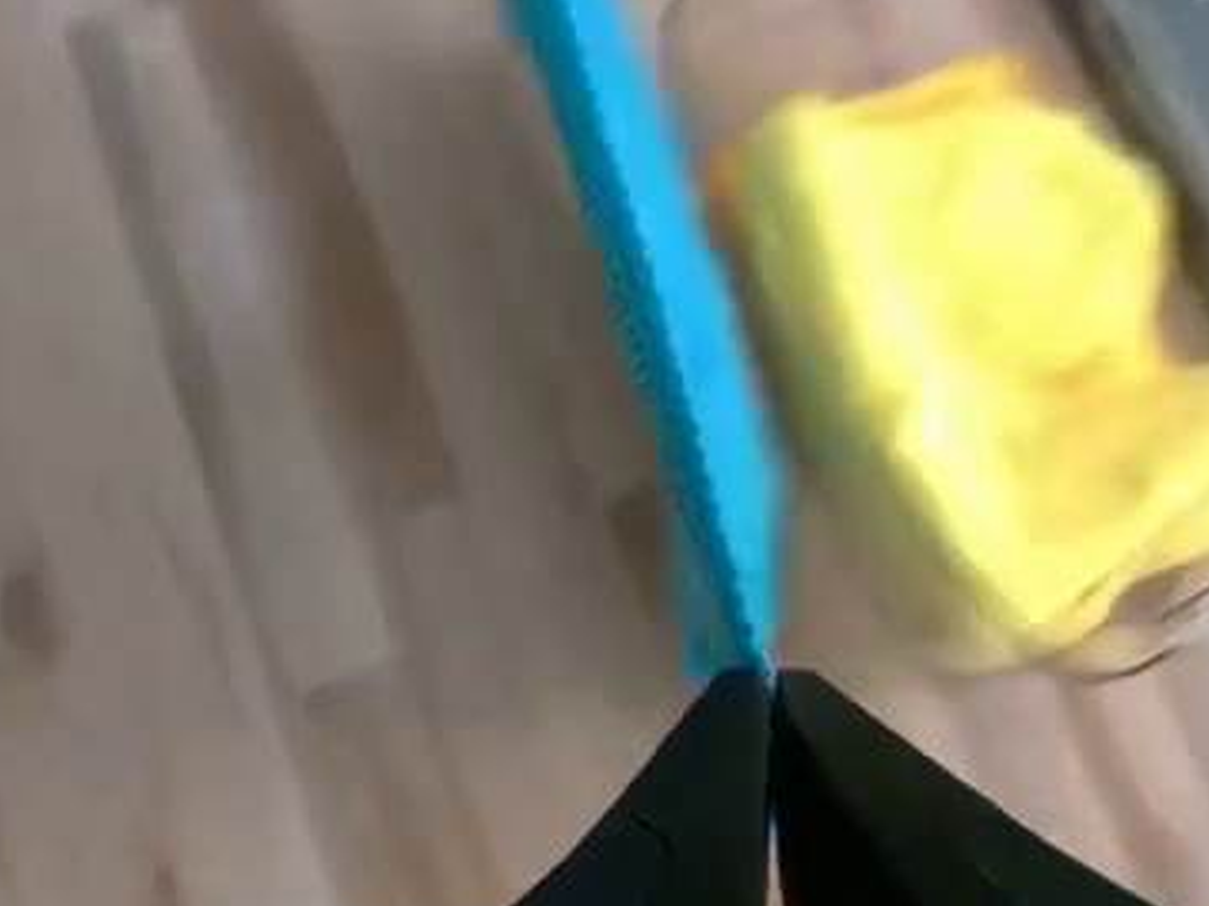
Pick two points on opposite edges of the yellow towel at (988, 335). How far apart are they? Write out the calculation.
Actual span ≈ 14.7 cm
Endpoints: (810, 448), (1168, 223)
Span in pixels = √((1168 − 810)² + (448 − 223)²) = 423 px
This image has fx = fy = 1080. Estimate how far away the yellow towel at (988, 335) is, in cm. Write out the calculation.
Depth = focal length × actual span ÷ span in pixels = 1080 × 14.7 ÷ 423 = 37.5 cm
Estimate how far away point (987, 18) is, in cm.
47.8
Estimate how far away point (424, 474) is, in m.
0.390
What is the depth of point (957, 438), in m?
0.343
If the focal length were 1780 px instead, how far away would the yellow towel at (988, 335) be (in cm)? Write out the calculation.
Depth = focal length × actual span ÷ span in pixels = 1780 × 14.7 ÷ 423 = 61.9 cm
